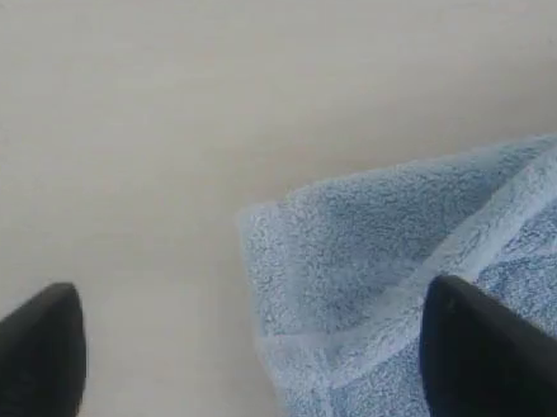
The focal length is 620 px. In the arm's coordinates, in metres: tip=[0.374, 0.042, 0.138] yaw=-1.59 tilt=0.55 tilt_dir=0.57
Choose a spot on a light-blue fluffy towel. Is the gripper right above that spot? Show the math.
Light-blue fluffy towel: pixel (550, 221)
Going straight down, the gripper lands at: (372, 293)
Error right in the picture ≈ 0.069 m
Error up in the picture ≈ 0.029 m
Picture right, in the arm's axes = (cos(yaw), sin(yaw)) = (cos(-1.59), sin(-1.59)) = (-0.019, -1.000)
Picture up, in the arm's axes = (-sin(yaw), cos(yaw)) = (1.000, -0.019)
Move = error right × picture right + error up × picture up = 0.069 × (-0.019, -1.000) + 0.029 × (1.000, -0.019) = (0.028, -0.070) m
New position = tip + move = (0.374, 0.042) + (0.028, -0.070) = (0.402, -0.028) m
Distance to move = √(0.028² + (-0.070)²) = 0.075 m
Lined up (within 0.02 m)? 0.075 ≥ 0.02, so no
